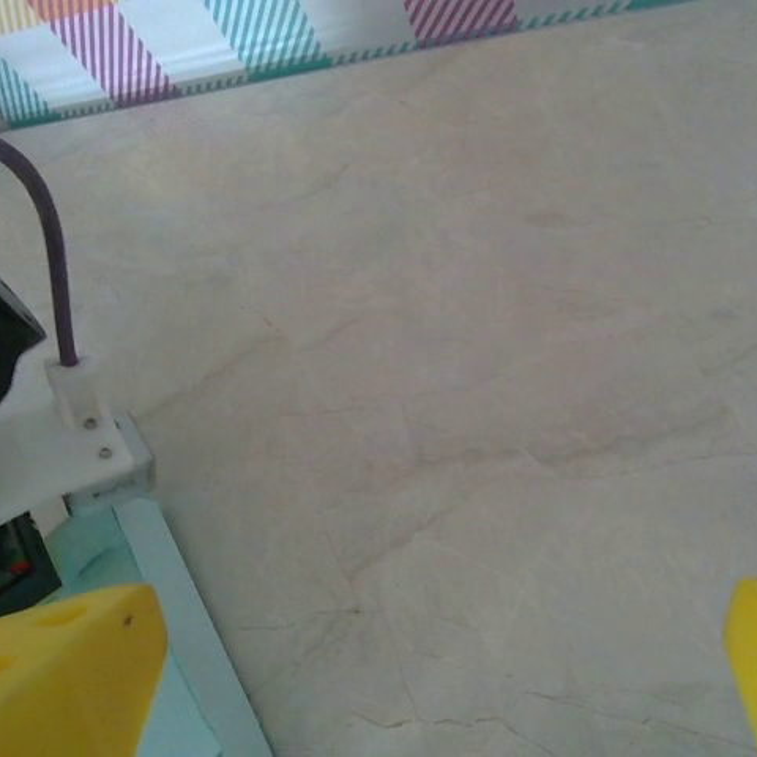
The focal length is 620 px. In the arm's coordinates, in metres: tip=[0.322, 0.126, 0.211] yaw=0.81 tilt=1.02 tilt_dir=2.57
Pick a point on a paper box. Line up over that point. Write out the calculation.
Paper box: at (190, 633)
Going straight down, the gripper lands at: (585, 694)
Gap right in the picture ≈ -0.204 m
Gap up in the picture ≈ 0.034 m
Picture right, in the arm's axes = (cos(yaw), sin(yaw)) = (cos(0.81), sin(0.81)) = (0.689, 0.724)
Picture up, in the arm's axes = (-sin(yaw), cos(yaw)) = (-0.724, 0.689)
Move = gap right × picture right + gap up × picture up = -0.204 × (0.689, 0.724) + 0.034 × (-0.724, 0.689) = (-0.165, -0.124) m
Target = tip + move = (0.322, 0.126) + (-0.165, -0.124) = (0.157, 0.002) m
Length of the move = √((-0.165)² + (-0.124)²) = 0.206 m
Lined up to begin with (within 0.02 m)? 0.206 ≥ 0.02, so no
